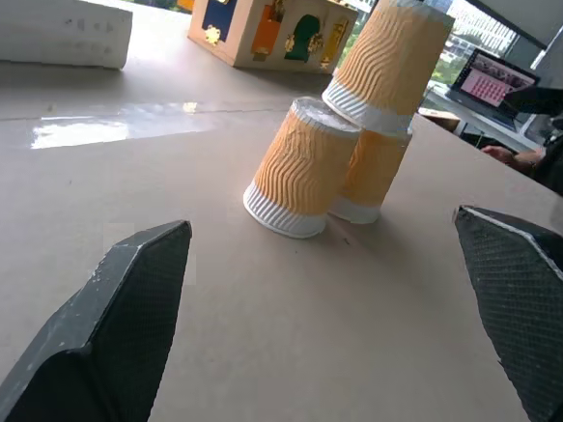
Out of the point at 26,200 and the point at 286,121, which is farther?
the point at 286,121

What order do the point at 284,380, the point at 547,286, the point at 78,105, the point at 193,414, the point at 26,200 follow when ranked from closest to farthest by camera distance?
the point at 547,286 → the point at 193,414 → the point at 284,380 → the point at 26,200 → the point at 78,105

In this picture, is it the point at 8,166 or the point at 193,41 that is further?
the point at 193,41

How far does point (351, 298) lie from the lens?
24.9 centimetres

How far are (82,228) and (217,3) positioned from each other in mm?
483

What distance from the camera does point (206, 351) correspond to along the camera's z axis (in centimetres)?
17.8

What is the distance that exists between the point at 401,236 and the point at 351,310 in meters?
0.13

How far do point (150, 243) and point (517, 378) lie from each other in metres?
0.08

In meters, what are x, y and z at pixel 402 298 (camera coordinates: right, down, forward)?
(0.085, 0.062, 0.268)

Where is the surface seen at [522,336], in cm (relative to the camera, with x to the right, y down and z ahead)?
(4.6, 2.4, 7.2)

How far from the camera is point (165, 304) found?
8.4 centimetres

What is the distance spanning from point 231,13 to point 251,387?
1.775 feet

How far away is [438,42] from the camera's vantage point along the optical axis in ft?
0.88

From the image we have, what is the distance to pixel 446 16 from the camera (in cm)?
26.2

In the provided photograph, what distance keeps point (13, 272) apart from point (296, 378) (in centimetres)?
14.0

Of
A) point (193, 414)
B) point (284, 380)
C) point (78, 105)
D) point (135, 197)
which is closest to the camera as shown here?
point (193, 414)

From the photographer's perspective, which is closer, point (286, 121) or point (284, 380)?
point (284, 380)

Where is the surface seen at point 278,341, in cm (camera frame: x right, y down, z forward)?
(-0.1, 6.8, 20.0)

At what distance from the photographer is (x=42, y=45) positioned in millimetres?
340

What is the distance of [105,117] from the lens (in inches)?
12.73

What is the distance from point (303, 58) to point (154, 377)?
682 millimetres

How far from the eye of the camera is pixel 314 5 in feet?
2.02

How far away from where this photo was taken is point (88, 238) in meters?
0.21
